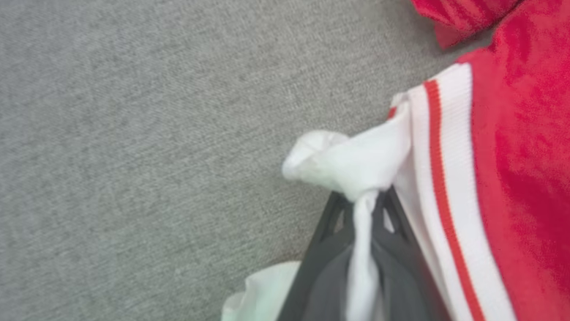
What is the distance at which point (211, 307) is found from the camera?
0.118 meters

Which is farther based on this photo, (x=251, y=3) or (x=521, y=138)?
(x=251, y=3)

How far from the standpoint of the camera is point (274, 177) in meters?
0.122

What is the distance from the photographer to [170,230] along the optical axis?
124 mm

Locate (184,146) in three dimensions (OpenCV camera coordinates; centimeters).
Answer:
(-3.3, -0.5, 12.8)

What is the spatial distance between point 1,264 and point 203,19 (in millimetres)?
106

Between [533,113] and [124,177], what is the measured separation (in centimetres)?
14.0

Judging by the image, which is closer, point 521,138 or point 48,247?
point 521,138

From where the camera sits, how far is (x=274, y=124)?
12.4 cm

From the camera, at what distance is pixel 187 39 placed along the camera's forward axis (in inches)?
5.30

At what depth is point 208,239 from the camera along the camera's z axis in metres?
0.122

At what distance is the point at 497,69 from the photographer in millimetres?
114

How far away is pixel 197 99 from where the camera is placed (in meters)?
0.130

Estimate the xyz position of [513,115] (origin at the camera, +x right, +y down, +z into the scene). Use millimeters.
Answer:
(78, -16, 111)

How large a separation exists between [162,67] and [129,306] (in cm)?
8.0

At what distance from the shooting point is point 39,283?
0.127 meters

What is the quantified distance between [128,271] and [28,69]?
3.19 inches

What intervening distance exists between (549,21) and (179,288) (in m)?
0.153

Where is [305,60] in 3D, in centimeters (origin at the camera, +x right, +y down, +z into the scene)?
(0.8, -3.5, 12.7)

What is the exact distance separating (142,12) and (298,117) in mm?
70
